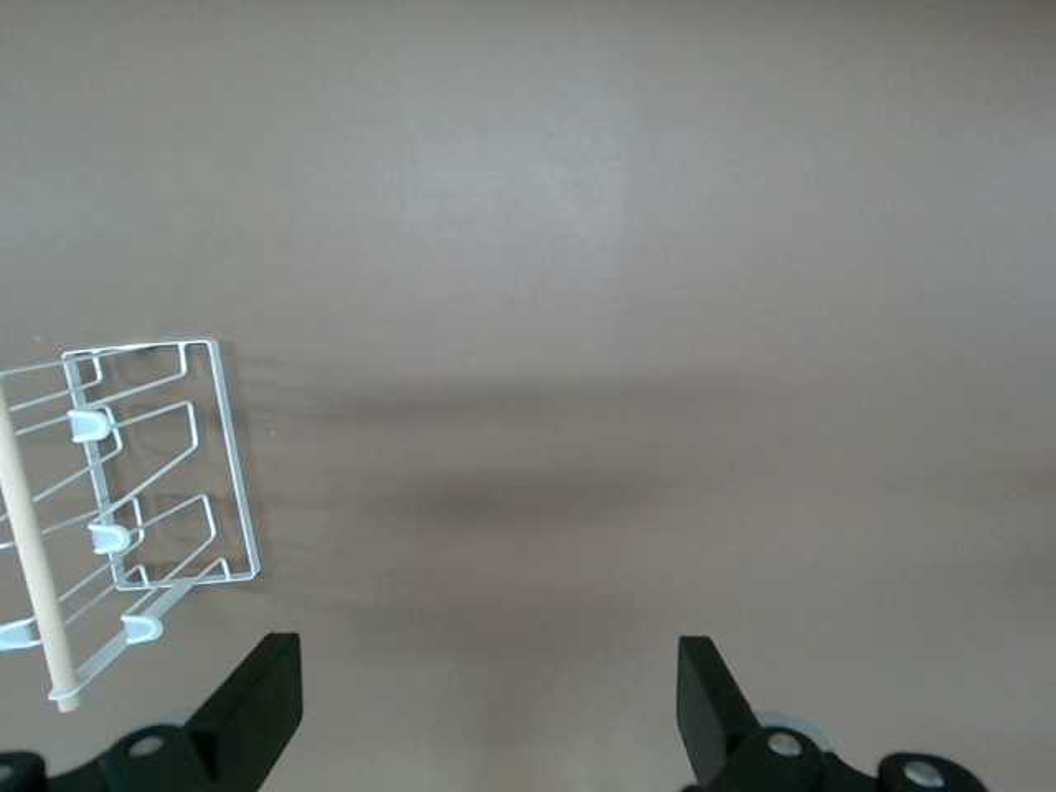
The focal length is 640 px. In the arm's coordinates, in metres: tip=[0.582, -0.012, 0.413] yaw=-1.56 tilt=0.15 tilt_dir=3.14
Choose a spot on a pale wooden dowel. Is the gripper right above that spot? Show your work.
Pale wooden dowel: pixel (12, 474)
Going straight down, the gripper lands at: (522, 362)
Gap right in the image ≈ -0.326 m
Gap up in the image ≈ -0.036 m
Image right, in the arm's axes = (cos(yaw), sin(yaw)) = (cos(-1.56), sin(-1.56)) = (0.011, -1.000)
Image up, in the arm's axes = (-sin(yaw), cos(yaw)) = (1.000, 0.011)
Move = gap right × image right + gap up × image up = -0.326 × (0.011, -1.000) + (-0.036) × (1.000, 0.011) = (-0.040, 0.326) m
Goal = tip + move = (0.582, -0.012) + (-0.040, 0.326) = (0.542, 0.314) m
Length of the move = √((-0.040)² + 0.326²) = 0.328 m
Lined up (within 0.02 m)? 0.328 ≥ 0.02, so no
